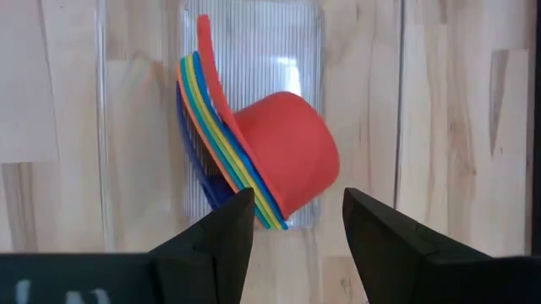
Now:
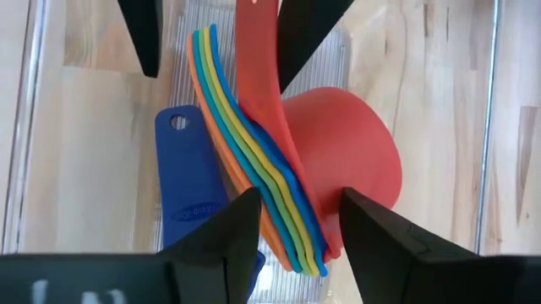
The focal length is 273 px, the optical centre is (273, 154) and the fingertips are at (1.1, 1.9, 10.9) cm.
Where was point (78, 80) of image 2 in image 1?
[121, 79]
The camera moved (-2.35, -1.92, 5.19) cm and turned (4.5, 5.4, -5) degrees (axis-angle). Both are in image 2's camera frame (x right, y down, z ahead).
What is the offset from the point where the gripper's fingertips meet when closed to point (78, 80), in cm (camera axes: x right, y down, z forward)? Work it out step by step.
Match in image 1: (121, 79)
Lens distortion: small
Corrected for the turn = (121, 79) rotated by (-4.5, -5.4, 5) degrees = (96, 83)
Shift in x = 96 − 78 = 18 px
Pixels from centre = 96 − 273 = -177 px
Depth = (focal length × move right − pixels from centre × move ahead) ÷ shift = (273 × (-2.35) − (-177) × 5.19) ÷ 18 = (-641.55 − (-918.63)) ÷ 18 = 277.08 ÷ 18 = 15.4 cm
Right of the camera ≈ -11.2 cm
Down from the camera ≈ -4.2 cm
Offset = (right, down, depth) − fingertips = (-11.2, -4.2, 15.4) − (1.1, 1.9, 10.9) = (-12.3, -6.1, 4.5) cm
Is that point where the fingertips would close? no
